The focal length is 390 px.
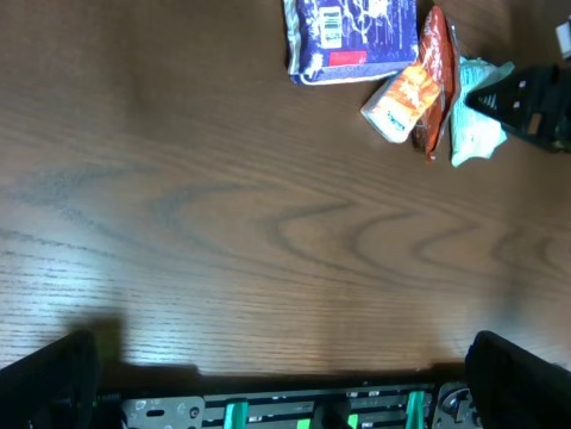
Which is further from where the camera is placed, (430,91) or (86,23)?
(430,91)

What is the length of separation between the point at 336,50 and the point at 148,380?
13.86 inches

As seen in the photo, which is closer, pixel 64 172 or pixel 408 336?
pixel 64 172

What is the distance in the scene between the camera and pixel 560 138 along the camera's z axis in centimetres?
39.0

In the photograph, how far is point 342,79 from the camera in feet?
1.26

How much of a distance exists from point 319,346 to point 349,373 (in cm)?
6.0

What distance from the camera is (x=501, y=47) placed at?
50.6 cm

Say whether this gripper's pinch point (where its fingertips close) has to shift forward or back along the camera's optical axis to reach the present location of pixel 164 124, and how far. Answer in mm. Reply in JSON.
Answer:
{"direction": "forward", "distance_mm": 247}

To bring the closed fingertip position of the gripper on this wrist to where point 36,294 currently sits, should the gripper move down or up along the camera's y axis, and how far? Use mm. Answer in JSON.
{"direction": "down", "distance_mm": 33}

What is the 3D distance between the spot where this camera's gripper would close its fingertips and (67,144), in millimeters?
294

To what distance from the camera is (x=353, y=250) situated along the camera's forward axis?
17.53 inches

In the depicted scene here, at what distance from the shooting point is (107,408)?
32.5cm

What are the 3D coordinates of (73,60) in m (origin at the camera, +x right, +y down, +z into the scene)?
(-0.171, -0.124, 0.307)

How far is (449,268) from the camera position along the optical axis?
51.2 cm

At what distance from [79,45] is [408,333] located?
0.47 meters

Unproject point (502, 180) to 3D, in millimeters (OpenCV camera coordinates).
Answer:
(301, -47, 537)

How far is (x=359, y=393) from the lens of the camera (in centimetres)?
44.9

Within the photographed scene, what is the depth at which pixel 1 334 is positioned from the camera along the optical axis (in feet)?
1.01

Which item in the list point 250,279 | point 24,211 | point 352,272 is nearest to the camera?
point 24,211

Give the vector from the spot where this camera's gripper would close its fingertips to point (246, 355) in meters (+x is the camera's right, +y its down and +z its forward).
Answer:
(-0.038, 0.114, 0.309)

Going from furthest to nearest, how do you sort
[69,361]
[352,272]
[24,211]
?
[352,272] → [24,211] → [69,361]

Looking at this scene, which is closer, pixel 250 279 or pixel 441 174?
pixel 250 279

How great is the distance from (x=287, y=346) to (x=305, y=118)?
0.803 feet

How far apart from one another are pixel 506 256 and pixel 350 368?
0.29m

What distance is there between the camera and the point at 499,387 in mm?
82

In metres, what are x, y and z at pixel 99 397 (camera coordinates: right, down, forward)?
(-0.161, 0.158, 0.329)

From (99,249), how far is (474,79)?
43.7cm
